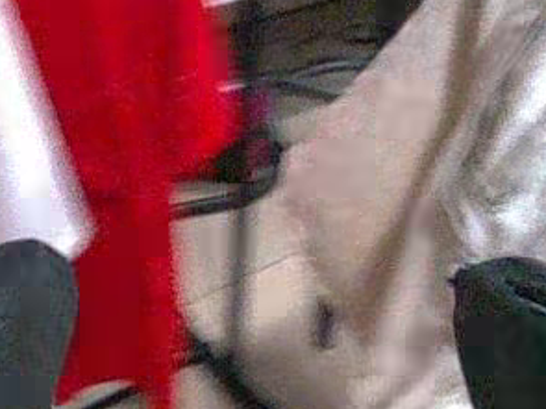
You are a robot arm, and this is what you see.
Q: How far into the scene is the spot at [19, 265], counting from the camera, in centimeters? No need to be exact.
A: 9 centimeters.
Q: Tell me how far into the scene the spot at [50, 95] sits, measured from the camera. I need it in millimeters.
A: 560 millimeters.
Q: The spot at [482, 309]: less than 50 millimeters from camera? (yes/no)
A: No.
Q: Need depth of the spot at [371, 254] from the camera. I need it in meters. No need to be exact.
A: 0.44 meters.
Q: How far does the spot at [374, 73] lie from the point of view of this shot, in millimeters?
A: 449 millimeters.
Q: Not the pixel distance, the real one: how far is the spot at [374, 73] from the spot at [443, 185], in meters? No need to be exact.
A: 0.09 meters.
